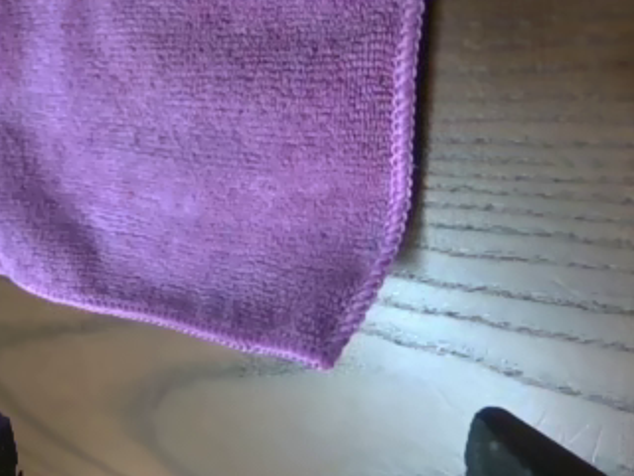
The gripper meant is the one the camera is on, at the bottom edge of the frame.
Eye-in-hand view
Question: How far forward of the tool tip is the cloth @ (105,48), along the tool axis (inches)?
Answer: 4.8 in

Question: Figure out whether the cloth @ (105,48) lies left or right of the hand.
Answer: left

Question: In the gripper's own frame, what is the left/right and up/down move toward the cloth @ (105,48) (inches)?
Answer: left 1.5 in and up 1.6 in

